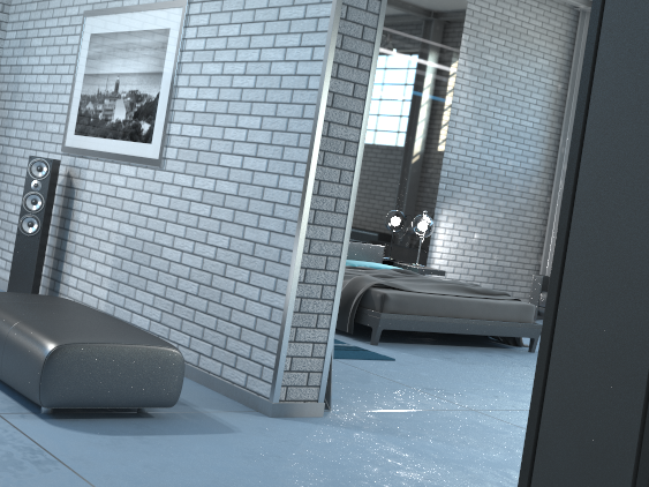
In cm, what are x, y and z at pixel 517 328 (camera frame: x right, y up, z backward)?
(168, -73, -893)

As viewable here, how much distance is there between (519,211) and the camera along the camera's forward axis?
12.5 m

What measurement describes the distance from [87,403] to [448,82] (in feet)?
25.4

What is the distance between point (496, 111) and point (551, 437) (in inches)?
464

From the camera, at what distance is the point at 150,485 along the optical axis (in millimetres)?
3618

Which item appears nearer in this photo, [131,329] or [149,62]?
[131,329]

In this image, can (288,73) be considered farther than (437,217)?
No

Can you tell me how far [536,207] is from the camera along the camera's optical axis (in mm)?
12643

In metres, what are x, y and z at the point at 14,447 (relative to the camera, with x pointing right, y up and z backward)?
(-1.13, -0.74, -3.82)

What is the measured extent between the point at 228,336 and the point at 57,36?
11.0 ft

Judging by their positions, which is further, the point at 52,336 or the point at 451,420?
the point at 451,420

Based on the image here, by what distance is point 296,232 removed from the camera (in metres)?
4.94

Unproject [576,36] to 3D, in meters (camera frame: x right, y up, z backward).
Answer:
(3.15, 2.58, -12.57)

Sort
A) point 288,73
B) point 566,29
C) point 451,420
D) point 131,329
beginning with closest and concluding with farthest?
point 131,329, point 288,73, point 451,420, point 566,29

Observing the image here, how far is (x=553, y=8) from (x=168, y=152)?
774 centimetres

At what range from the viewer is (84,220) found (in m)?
6.83

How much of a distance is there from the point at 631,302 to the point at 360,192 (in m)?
10.3

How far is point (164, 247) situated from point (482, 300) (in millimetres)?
3651

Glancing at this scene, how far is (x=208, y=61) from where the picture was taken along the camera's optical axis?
5.78 metres

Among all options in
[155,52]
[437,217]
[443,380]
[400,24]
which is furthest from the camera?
[437,217]

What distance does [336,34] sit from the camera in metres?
4.89

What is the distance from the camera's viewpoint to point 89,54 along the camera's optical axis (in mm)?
7029

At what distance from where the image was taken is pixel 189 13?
6.01 meters
